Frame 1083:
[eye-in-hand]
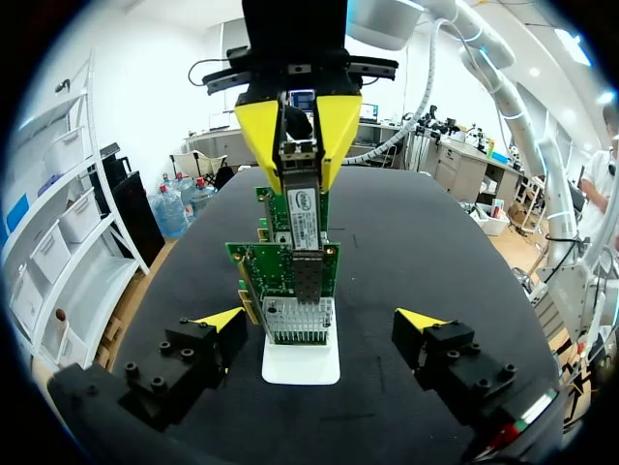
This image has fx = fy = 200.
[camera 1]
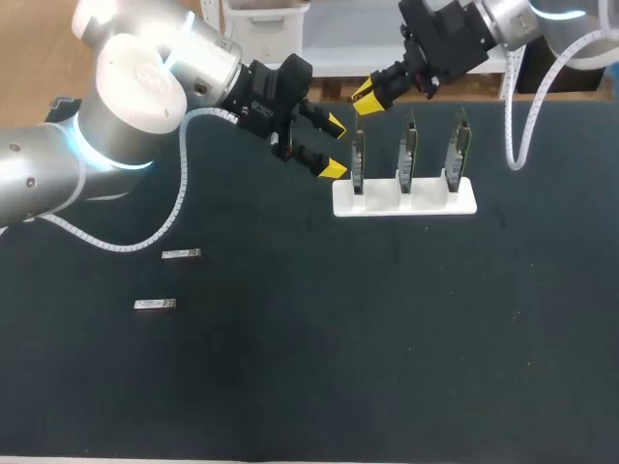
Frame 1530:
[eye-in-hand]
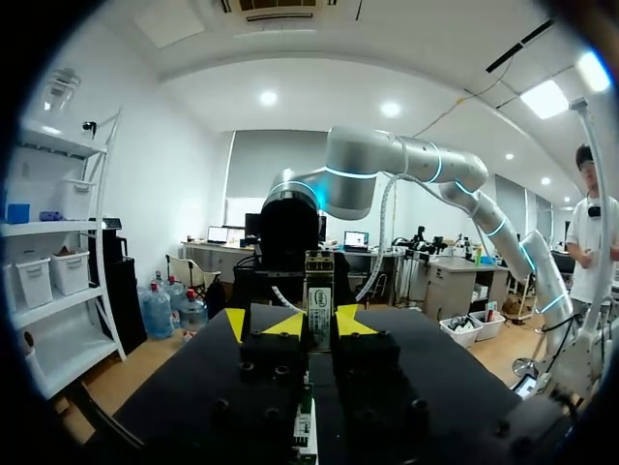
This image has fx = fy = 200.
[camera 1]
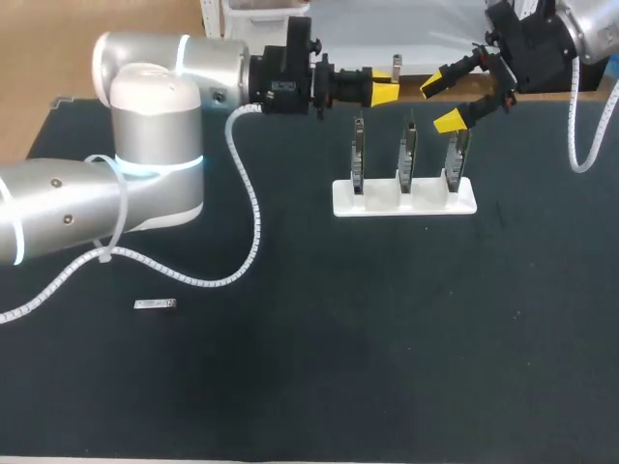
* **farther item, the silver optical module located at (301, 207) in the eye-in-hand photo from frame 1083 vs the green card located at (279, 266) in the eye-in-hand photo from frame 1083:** The green card
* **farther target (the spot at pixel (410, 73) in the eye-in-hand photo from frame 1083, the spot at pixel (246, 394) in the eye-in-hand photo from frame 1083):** The spot at pixel (410, 73) in the eye-in-hand photo from frame 1083
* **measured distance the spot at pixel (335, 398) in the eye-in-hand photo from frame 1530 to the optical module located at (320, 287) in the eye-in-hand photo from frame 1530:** 300 mm
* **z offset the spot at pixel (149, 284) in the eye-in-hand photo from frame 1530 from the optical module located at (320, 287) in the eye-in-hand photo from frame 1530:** 1538 mm
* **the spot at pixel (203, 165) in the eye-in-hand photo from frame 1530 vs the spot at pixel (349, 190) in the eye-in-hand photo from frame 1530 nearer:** The spot at pixel (349, 190) in the eye-in-hand photo from frame 1530
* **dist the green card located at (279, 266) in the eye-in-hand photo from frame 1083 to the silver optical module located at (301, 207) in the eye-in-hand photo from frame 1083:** 45 mm
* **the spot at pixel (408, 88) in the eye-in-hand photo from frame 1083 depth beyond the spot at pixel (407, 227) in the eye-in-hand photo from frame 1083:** 1769 mm
